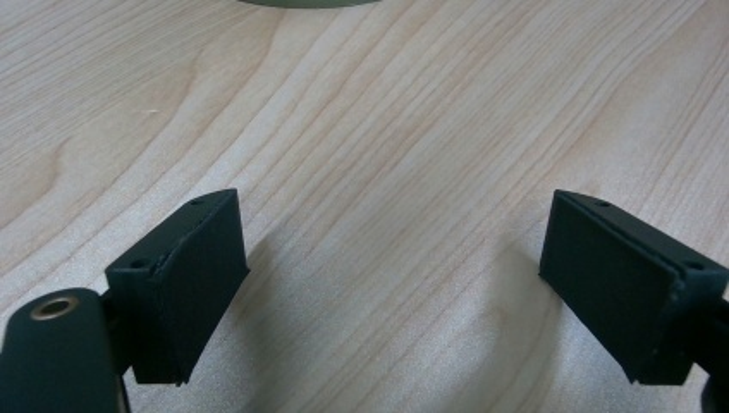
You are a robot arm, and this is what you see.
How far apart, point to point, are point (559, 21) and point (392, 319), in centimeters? 13.2 cm
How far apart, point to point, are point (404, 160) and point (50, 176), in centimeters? 10.9 cm
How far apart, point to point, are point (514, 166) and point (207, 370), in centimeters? 10.3 cm
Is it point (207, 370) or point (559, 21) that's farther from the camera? Point (559, 21)
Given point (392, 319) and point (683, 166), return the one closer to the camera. Point (392, 319)
